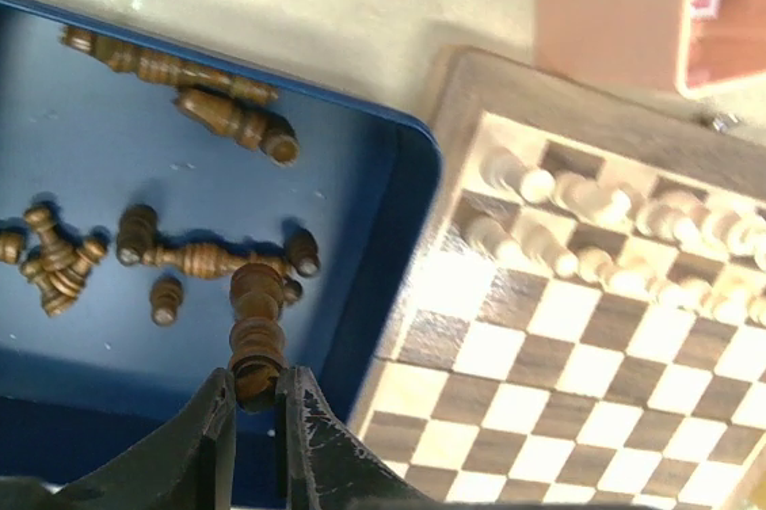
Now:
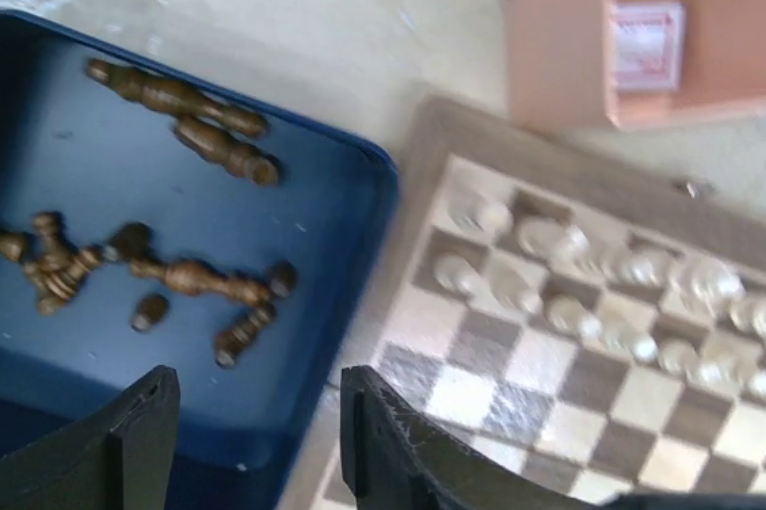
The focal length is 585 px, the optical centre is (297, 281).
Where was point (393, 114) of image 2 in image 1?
[411, 60]
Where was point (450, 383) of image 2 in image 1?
[478, 338]
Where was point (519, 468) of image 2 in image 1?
[541, 408]
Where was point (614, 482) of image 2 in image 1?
[626, 410]
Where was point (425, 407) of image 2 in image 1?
[452, 364]
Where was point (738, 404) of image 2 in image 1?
[741, 329]
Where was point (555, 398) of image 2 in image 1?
[577, 341]
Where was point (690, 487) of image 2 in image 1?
[693, 407]
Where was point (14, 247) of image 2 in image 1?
[10, 249]
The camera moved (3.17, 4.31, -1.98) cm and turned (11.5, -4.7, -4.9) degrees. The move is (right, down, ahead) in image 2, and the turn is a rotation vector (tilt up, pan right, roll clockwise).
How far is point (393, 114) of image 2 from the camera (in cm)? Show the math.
Same point in image 1: (411, 60)
Lens distortion: small
Without the rotation = (411, 60) rotated by (-11.5, 4.7, 4.9) degrees = (468, 195)
Parallax in y = 195 - 114 = 81 px
Pixels from centre = 195 - 281 = -86 px
Depth = (focal length * move down - pixels from centre * move ahead) / parallax = (585 * 4.31 - (-86) * (-1.98)) / 81 = (2521.35 - 170.28) / 81 = 2351.07 / 81 = 29.0 cm
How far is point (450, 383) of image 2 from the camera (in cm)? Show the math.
Same point in image 1: (478, 338)
Lens distortion: small
Without the rotation = (478, 338) rotated by (-11.5, 4.7, 4.9) degrees = (530, 483)
Parallax in y = 483 - 383 = 100 px
Pixels from centre = 483 - 281 = 202 px
Depth = (focal length * move down - pixels from centre * move ahead) / parallax = (585 * 4.31 - 202 * (-1.98)) / 100 = (2521.35 - (-399.96)) / 100 = 2921.31 / 100 = 29.2 cm
